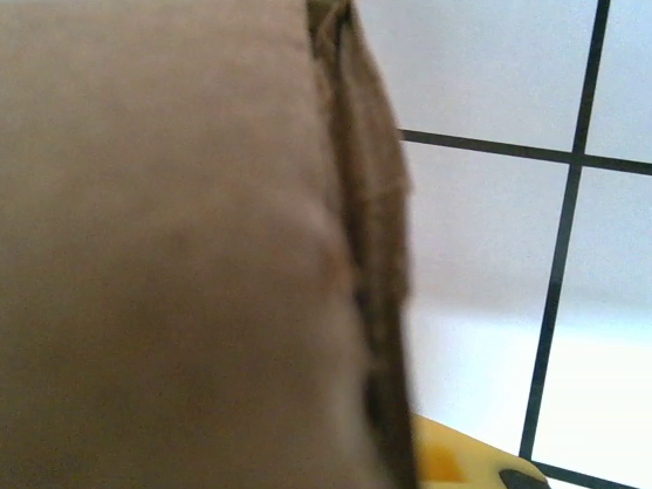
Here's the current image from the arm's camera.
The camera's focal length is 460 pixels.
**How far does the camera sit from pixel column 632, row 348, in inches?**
5.6

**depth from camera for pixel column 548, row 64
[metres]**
0.157

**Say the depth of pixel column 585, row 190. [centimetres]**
15.0

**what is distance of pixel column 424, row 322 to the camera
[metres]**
0.155

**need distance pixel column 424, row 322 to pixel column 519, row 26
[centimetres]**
10.7

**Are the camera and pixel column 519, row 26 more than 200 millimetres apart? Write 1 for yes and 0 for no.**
0

